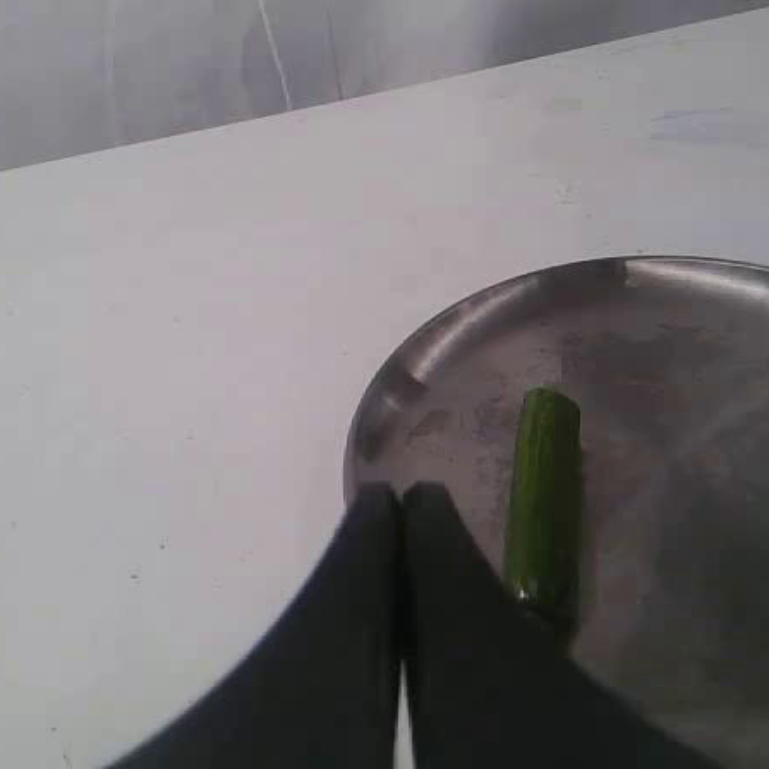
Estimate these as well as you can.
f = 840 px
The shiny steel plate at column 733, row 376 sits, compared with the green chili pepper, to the right in the photo.
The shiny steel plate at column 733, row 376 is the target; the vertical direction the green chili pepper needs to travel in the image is up.
